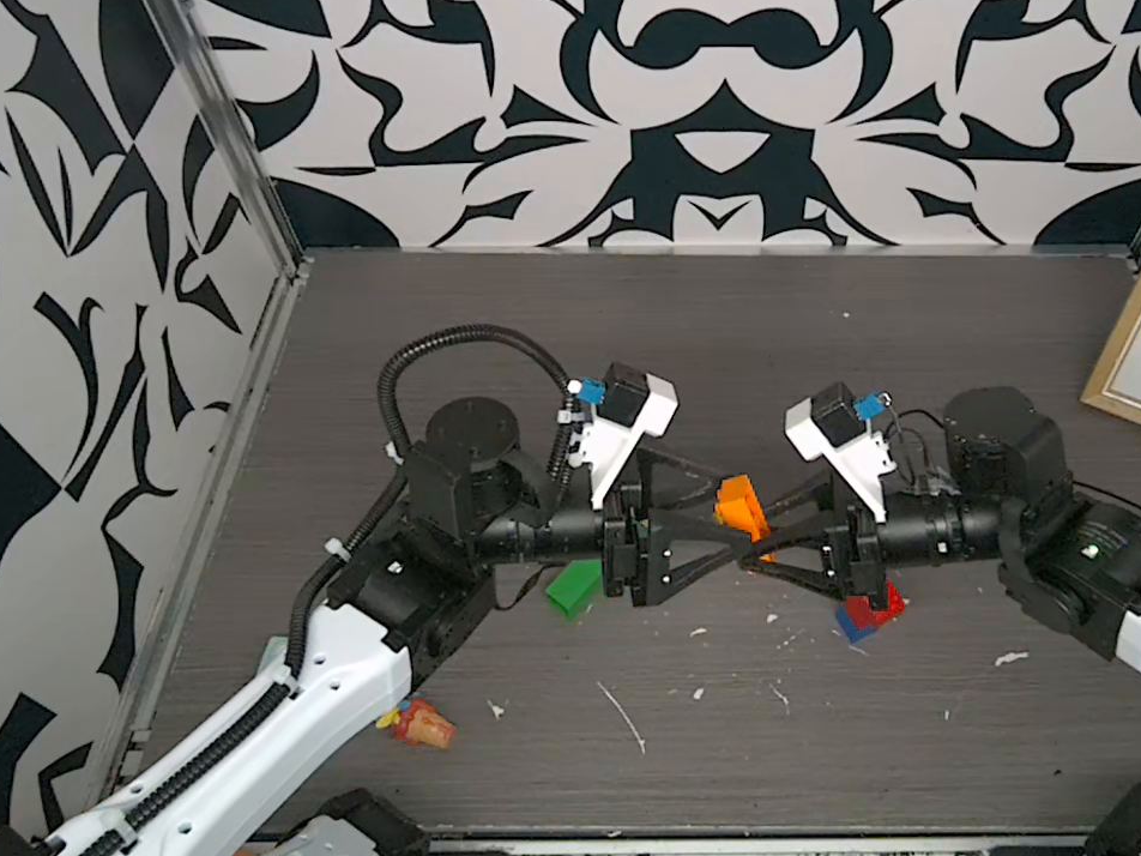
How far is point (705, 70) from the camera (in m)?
1.059
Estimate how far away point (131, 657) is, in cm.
93.0
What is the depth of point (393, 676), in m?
0.526
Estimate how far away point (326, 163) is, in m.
1.170
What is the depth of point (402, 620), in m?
0.541
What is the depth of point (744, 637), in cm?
90.4
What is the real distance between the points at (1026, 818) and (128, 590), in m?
0.895
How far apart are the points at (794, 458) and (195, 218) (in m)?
0.812
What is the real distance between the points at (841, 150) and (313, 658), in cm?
87.2
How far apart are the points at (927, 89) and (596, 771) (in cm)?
83.0
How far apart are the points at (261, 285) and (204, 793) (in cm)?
92.8
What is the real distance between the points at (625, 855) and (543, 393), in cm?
45.3
